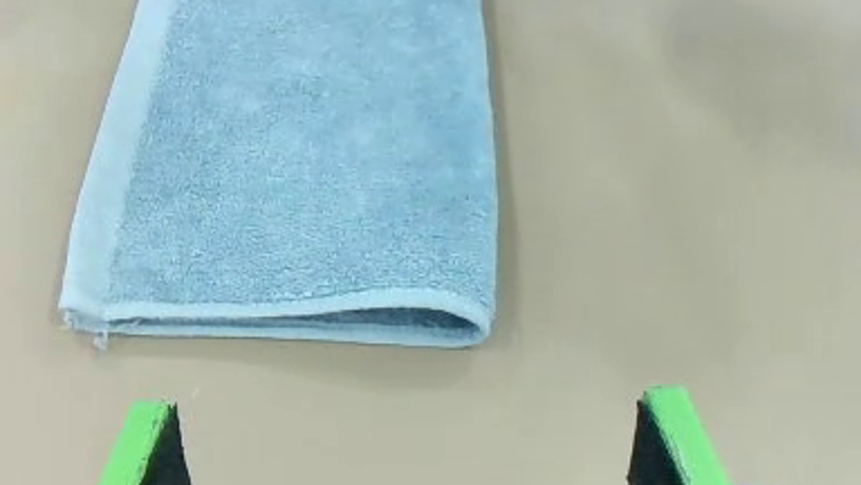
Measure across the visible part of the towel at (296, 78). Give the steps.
Actual span ≈ 18.0 cm
Edges: (117, 72), (487, 86)
Span in the image = √((487 − 117)² + (86 − 72)²) = 370 px
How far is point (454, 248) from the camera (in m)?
0.334
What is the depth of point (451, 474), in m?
0.279
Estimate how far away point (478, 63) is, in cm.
39.8
